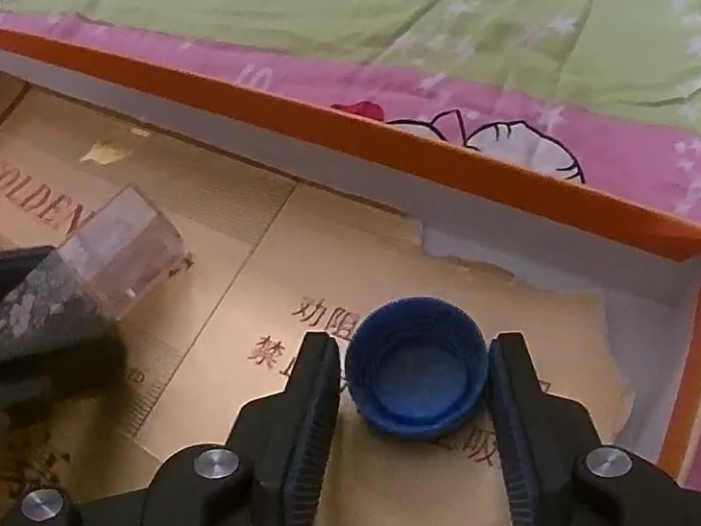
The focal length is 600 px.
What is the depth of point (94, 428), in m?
0.12
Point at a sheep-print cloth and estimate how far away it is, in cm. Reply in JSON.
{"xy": [574, 1], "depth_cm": 20.9}
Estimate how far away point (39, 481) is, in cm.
11.6
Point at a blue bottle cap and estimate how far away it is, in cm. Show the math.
Location: (418, 368)
Endpoints: (417, 297), (417, 441)
Apparent size = 441 - 297 = 144 px
Actual size ≈ 3.0 cm
Depth = focal length · actual size / apparent size = 600 · 3.0 / 144 = 12.5 cm
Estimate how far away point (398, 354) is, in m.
0.12
